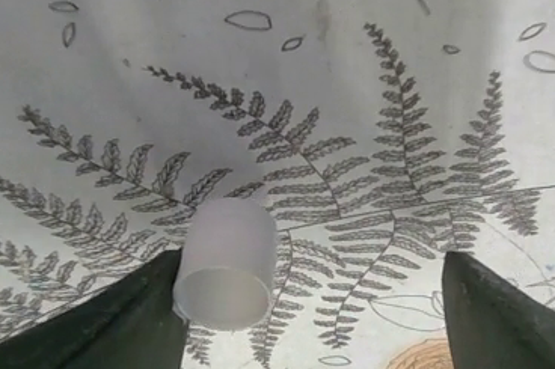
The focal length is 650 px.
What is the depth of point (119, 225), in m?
0.153
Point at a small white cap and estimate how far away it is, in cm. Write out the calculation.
Location: (223, 288)
Endpoints: (221, 330), (229, 199)
Apparent span = sqrt((229 - 221)^2 + (330 - 199)^2) = 131 px
True span ≈ 2.7 cm
Depth = focal length * true span / apparent span = 650 * 2.7 / 131 = 13.4 cm
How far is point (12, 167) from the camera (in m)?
0.141
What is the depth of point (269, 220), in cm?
14.1
